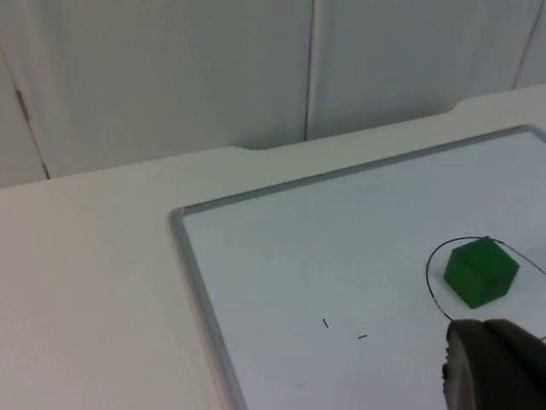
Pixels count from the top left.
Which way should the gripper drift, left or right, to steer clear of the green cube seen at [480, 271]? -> left
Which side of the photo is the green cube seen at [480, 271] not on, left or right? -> left
